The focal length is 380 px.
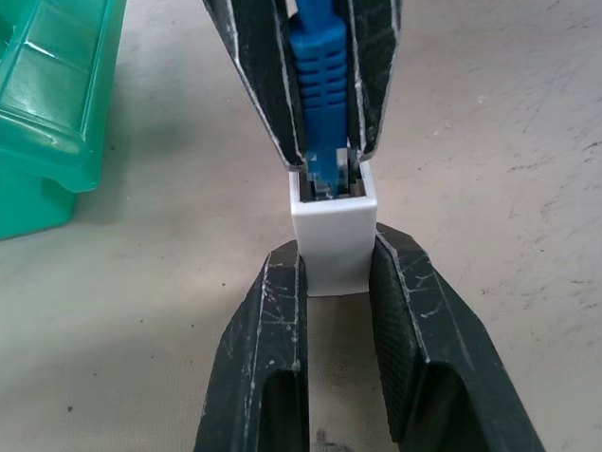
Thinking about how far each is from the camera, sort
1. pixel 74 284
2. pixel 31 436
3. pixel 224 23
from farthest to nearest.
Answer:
pixel 74 284 > pixel 31 436 > pixel 224 23

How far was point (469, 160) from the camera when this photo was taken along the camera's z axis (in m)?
0.111

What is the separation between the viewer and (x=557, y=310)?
3.31 inches

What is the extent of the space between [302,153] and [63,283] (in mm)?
85

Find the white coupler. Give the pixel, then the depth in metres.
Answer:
(332, 241), 0.079 metres

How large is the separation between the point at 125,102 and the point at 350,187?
11.9cm

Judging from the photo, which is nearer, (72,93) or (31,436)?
(31,436)

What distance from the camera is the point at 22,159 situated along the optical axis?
0.088 meters

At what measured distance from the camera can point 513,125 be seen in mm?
115

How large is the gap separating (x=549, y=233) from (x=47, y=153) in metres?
0.127

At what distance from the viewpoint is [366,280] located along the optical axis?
9.3cm

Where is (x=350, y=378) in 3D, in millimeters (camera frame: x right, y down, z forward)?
(11, 34, 83)

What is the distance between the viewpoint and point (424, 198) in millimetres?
105

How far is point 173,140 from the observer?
134 mm

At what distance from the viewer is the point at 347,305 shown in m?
0.092

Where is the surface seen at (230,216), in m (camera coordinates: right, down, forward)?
(-0.021, -0.003, 0.112)

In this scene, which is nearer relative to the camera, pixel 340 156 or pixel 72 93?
pixel 340 156

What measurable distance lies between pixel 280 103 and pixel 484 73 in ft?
0.335
